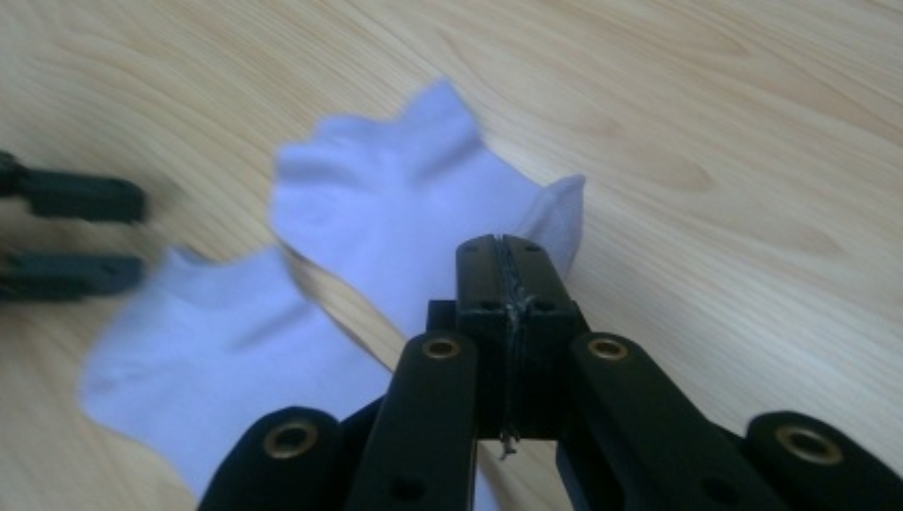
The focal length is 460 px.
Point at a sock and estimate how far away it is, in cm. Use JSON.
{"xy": [397, 186], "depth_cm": 20.0}
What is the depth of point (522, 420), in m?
0.080
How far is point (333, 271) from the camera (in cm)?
19.4
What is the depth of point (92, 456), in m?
0.184
